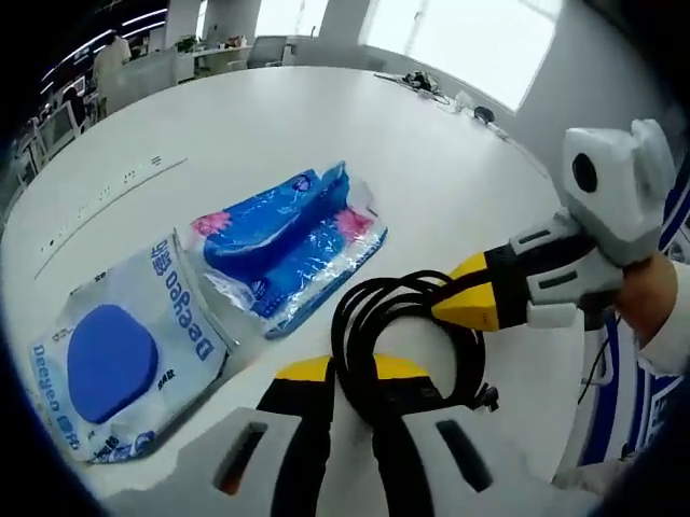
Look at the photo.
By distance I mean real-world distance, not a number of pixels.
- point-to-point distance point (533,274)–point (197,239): 211 mm
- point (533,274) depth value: 106 mm
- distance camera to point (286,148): 250 mm
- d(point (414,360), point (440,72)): 2253 mm
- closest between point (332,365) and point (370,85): point (332,365)
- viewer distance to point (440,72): 1409 mm
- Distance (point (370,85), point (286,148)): 639 mm
